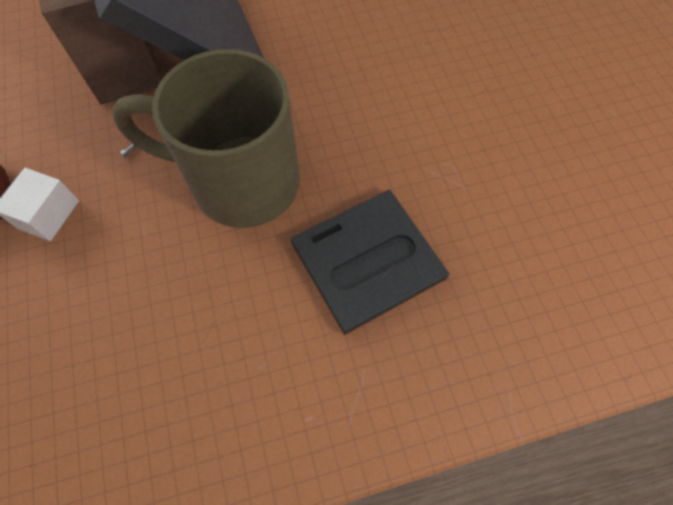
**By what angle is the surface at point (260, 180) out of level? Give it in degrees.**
90

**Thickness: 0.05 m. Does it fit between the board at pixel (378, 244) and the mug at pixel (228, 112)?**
no

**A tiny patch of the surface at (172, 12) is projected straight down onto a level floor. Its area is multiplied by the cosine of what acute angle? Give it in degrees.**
50

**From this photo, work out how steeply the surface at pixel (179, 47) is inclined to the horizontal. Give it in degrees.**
90

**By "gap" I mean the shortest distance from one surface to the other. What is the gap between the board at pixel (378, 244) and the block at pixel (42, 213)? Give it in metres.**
0.14

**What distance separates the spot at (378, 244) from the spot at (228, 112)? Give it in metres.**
0.13

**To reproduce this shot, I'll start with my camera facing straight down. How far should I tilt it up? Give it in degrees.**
25

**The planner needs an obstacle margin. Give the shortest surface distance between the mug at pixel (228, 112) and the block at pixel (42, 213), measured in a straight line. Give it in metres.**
0.05

